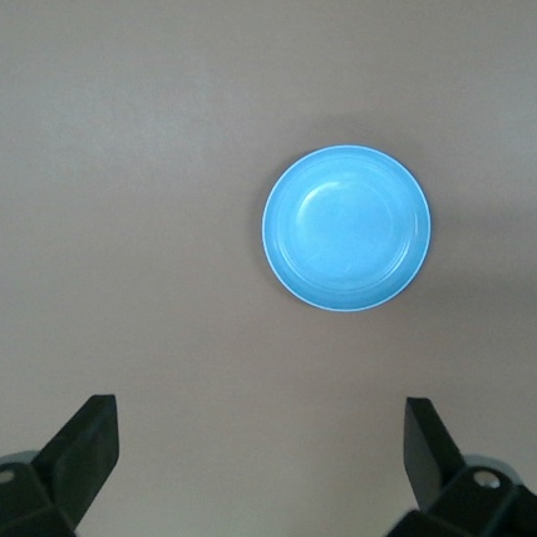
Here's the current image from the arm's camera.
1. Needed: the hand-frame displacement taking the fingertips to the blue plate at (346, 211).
0.077 meters right, 0.061 meters up and 0.438 meters forward
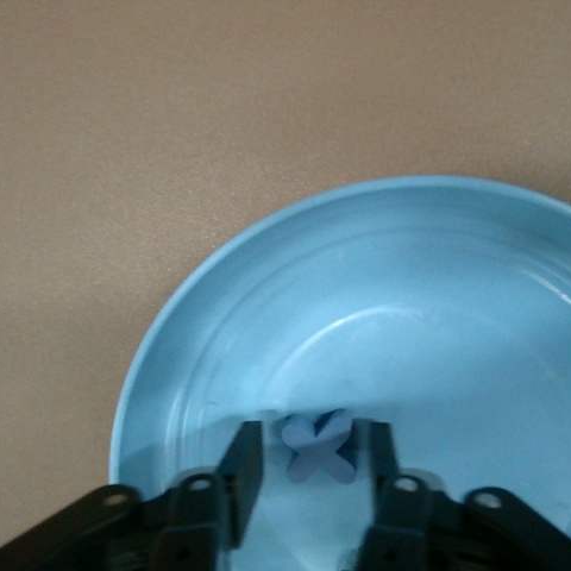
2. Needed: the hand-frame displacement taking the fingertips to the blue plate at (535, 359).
0.076 meters right, 0.039 meters up and 0.004 meters back
